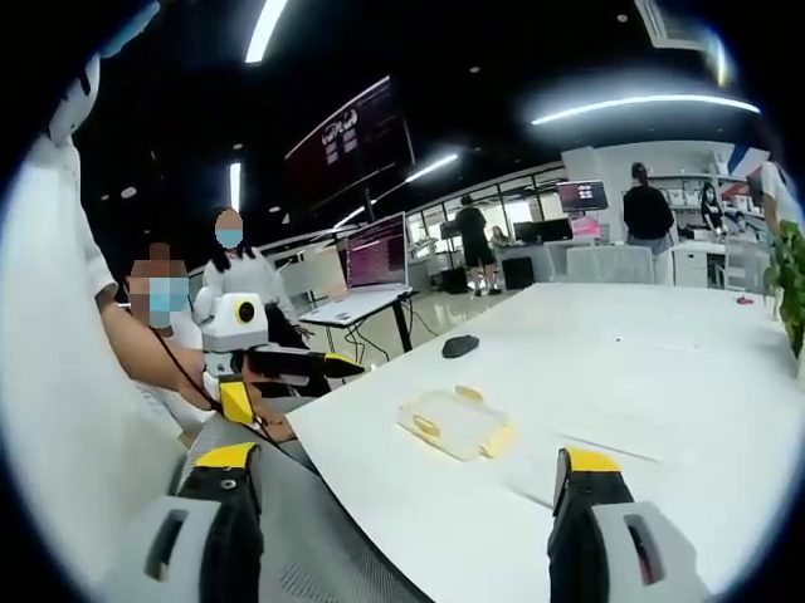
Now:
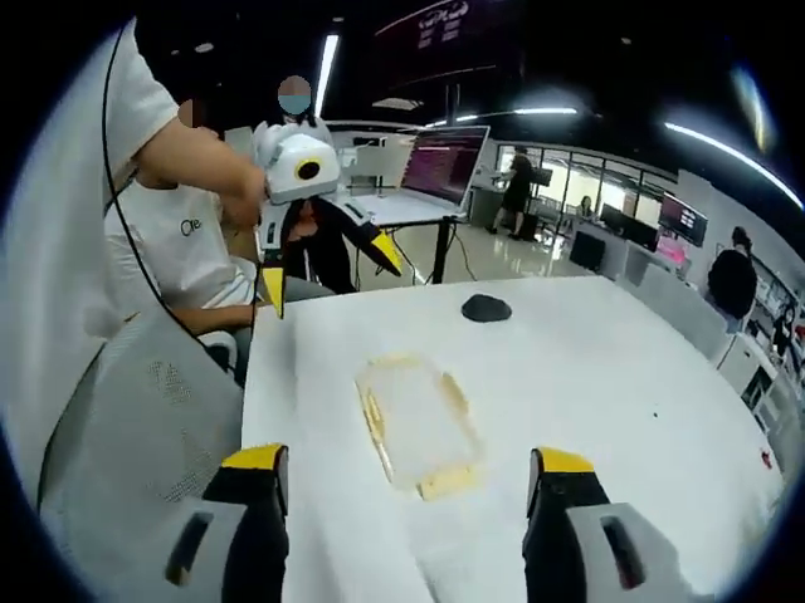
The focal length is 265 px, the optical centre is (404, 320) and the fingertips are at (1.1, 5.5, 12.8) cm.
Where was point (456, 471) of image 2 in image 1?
[499, 432]
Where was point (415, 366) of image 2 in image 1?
[433, 396]
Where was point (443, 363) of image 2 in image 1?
[451, 386]
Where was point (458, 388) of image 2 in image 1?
[471, 389]
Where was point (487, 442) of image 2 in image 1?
[508, 410]
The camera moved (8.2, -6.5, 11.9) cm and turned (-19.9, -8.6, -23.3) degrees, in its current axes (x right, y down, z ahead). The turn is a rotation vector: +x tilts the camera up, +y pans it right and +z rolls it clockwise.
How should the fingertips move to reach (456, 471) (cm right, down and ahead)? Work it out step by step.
In image 1: (499, 432)
Lens distortion: large, but it has little effect on this depth
Without the rotation = (499, 432) rotated by (19.9, 8.6, 23.3) degrees = (501, 373)
Disparity in y = 373 - 471 = -98 px
Pixels from centre = 373 - 320 = 53 px
Depth = (focal length * move down - pixels from centre * move ahead) / disparity = (265 * (-6.5) - 53 * 11.9) / (-98) = (-1722.5 - 630.7) / (-98) = -2353.2 / (-98) = 24.0 cm
Right of the camera ≈ 5.4 cm
Down from the camera ≈ 15.7 cm
Offset = (right, down, depth) - fingertips = (5.4, 15.7, 24.0) - (1.1, 5.5, 12.8) = (4.3, 10.2, 11.2) cm
Would closing now pinch that exact spot? no
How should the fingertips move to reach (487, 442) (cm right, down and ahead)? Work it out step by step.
In image 1: (508, 410)
Lens distortion: large, but it has little effect on this depth
Without the rotation = (508, 410) rotated by (19.9, 8.6, 23.3) degrees = (519, 360)
Disparity in y = 360 - 442 = -82 px
Pixels from centre = 360 - 320 = 40 px
Depth = (focal length * move down - pixels from centre * move ahead) / disparity = (265 * (-6.5) - 40 * 11.9) / (-82) = (-1722.5 - 476) / (-82) = -2198.5 / (-82) = 26.8 cm
Right of the camera ≈ 9.4 cm
Down from the camera ≈ 13.9 cm
Offset = (right, down, depth) - fingertips = (9.4, 13.9, 26.8) - (1.1, 5.5, 12.8) = (8.3, 8.4, 14.0) cm
Would closing now pinch that exact spot? no
